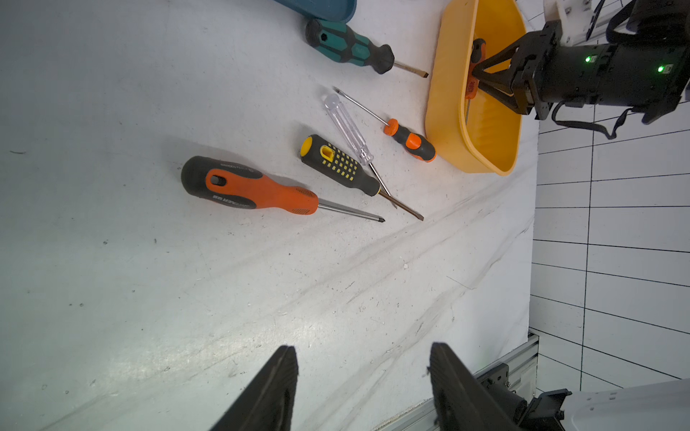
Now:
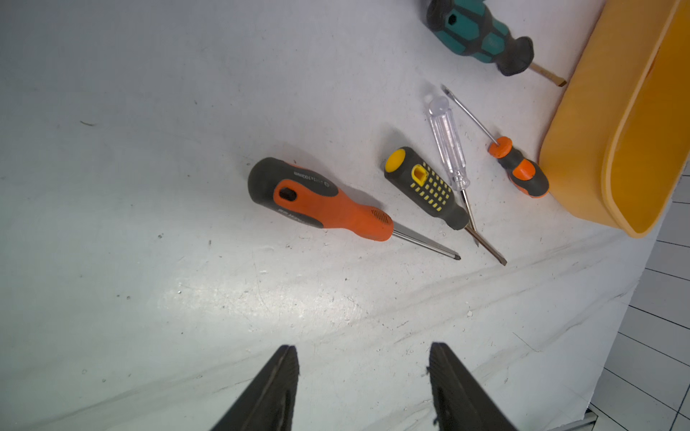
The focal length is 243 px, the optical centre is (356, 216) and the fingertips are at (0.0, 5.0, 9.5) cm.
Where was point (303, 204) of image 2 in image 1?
[234, 187]
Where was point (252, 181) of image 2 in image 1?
[185, 177]
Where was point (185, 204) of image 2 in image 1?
[125, 210]
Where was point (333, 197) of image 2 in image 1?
[258, 178]
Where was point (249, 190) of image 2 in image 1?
[183, 185]
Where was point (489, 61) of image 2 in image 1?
[363, 64]
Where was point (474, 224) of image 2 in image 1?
[388, 190]
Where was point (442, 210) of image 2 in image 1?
[355, 179]
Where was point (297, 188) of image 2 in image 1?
[225, 175]
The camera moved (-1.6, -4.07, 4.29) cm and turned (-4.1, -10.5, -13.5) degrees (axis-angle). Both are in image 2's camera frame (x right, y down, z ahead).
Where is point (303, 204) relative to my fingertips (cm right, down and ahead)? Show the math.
Same point in image 1: (234, 187)
Lens distortion: small
Corrected for the turn = (234, 187) rotated by (4.1, 10.5, 13.5) degrees = (295, 151)
Parallax in y = 151 - 204 = -53 px
Pixels from centre = 151 - 216 = -65 px
Depth = (focal length * move down - pixels from centre * move ahead) / parallax = (243 * (-4.07) - (-65) * 4.29) / (-53) = (-989.01 - (-278.85)) / (-53) = -710.16 / (-53) = 13.4 cm
Right of the camera = (x - centre x) * depth / focal length = (303 - 356) * 13.4 / 243 = -2.9 cm
Down from the camera = (y - centre y) * depth / focal length = (204 - 216) * 13.4 / 243 = -0.7 cm
Offset = (right, down, depth) - fingertips = (-2.9, -0.7, 13.4) - (0.0, 5.0, 9.5) = (-2.9, -5.7, 3.9) cm
Would closing now pinch that exact spot? no
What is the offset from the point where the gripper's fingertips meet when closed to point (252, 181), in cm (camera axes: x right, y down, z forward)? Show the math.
Same point in image 1: (185, 177)
Lens distortion: small
Corrected for the turn = (185, 177) rotated by (4.1, 10.5, 13.5) degrees = (256, 133)
Parallax in y = 133 - 181 = -48 px
Pixels from centre = 133 - 216 = -83 px
Depth = (focal length * move down - pixels from centre * move ahead) / parallax = (243 * (-4.07) - (-83) * 4.29) / (-48) = (-989.01 - (-356.07)) / (-48) = -632.94 / (-48) = 13.2 cm
Right of the camera = (x - centre x) * depth / focal length = (252 - 356) * 13.2 / 243 = -5.6 cm
Down from the camera = (y - centre y) * depth / focal length = (181 - 216) * 13.2 / 243 = -1.9 cm
Offset = (right, down, depth) - fingertips = (-5.6, -1.9, 13.2) - (0.0, 5.0, 9.5) = (-5.6, -6.9, 3.7) cm
Would closing now pinch that exact spot? no
